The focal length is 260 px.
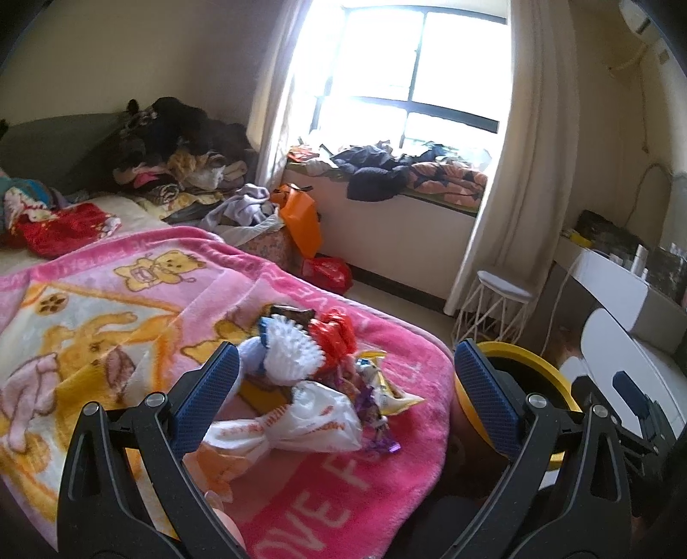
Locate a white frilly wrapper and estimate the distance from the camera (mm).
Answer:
(292, 348), 215 mm

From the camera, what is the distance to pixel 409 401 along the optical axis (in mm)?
285

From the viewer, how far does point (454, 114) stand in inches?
71.43

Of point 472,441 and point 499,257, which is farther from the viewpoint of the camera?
point 499,257

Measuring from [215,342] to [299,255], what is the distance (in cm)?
138.4

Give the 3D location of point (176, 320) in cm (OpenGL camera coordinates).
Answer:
(-24.0, -6.7, -32.3)

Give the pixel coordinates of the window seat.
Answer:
(401, 228)

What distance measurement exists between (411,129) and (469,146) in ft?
2.441

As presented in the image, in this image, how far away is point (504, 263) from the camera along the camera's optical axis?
4.221 feet

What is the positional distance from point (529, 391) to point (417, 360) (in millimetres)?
260

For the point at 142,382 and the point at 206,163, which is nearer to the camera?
the point at 142,382

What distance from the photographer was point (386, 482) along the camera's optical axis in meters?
0.202

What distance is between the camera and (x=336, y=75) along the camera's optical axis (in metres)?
2.133

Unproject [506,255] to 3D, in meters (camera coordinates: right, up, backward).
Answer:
(0.909, 0.101, -1.273)

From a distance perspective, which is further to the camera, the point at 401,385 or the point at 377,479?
the point at 401,385

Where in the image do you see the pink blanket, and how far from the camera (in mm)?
(142, 301), 369 mm

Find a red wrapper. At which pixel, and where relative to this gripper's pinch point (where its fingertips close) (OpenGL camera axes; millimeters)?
(333,336), offset (-11, -38, -176)

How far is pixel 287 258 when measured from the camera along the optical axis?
64.94 inches

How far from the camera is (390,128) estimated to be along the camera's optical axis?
209.7 centimetres

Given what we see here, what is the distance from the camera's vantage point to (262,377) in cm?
29.9

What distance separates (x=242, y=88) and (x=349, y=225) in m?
1.699
